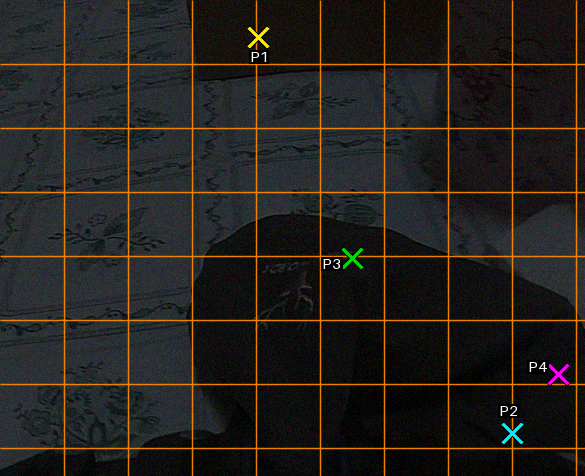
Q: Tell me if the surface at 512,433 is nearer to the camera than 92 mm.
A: no
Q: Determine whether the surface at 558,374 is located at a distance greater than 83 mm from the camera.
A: yes
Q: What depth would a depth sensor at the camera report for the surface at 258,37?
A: Roughly 306 mm from the viewpoint.
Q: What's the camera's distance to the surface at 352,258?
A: Roughly 158 mm.
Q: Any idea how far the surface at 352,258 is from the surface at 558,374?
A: Estimated: 71 mm.
